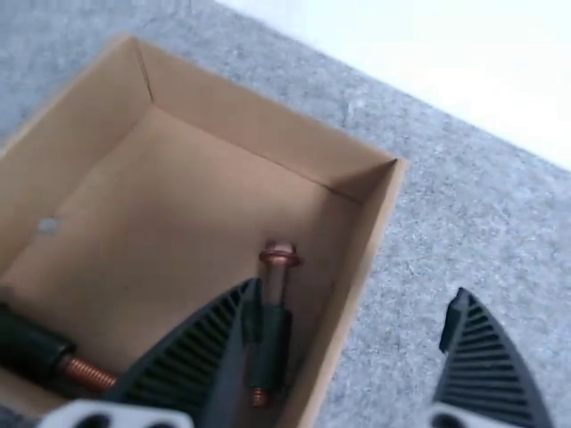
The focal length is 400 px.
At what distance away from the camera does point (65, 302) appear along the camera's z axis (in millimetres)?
182

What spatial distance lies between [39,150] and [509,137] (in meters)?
0.275

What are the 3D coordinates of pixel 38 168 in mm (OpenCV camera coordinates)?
(-111, -20, 174)

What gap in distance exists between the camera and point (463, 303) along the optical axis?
11.1cm

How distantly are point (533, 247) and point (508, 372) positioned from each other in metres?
0.176

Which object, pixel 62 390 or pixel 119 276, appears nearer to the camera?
pixel 62 390

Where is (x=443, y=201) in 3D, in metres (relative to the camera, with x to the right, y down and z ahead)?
(0.088, -0.008, 0.241)

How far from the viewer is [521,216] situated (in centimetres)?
24.5

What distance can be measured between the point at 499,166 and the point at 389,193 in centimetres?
12.5

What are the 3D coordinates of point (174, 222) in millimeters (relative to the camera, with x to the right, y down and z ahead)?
(-63, 4, 207)

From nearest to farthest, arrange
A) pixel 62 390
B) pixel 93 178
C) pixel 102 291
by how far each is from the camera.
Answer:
pixel 62 390 < pixel 102 291 < pixel 93 178

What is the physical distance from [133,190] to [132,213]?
0.013 m

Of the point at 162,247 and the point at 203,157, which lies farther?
the point at 203,157

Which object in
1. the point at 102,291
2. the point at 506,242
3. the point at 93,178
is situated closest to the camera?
the point at 102,291

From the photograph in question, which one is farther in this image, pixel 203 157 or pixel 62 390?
pixel 203 157

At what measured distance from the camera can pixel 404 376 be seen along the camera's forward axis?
19.3cm

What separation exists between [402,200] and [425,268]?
1.68 inches

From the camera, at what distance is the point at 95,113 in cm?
19.2

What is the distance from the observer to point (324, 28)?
27.2 centimetres

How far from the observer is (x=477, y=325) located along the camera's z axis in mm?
103

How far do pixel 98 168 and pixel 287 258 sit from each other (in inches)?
4.33

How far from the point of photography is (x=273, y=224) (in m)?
0.215

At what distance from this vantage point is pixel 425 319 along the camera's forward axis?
207 mm
